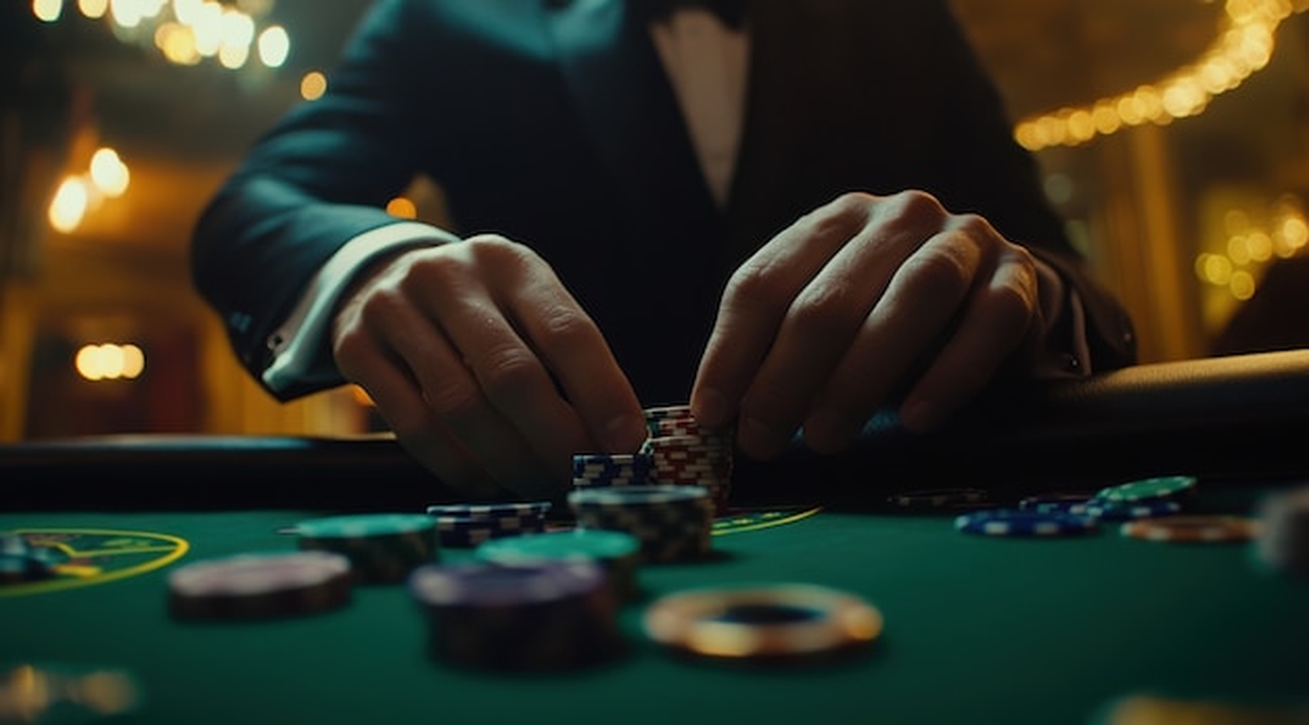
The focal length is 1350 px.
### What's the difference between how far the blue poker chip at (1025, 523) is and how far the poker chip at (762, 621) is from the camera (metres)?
About 0.088 m

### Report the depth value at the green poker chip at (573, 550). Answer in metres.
About 0.302 m

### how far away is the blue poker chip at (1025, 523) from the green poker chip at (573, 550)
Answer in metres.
About 0.124 m

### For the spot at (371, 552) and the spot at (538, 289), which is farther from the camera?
The spot at (538, 289)

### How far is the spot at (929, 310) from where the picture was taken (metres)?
About 0.453 m

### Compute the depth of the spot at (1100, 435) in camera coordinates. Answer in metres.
About 0.462 m

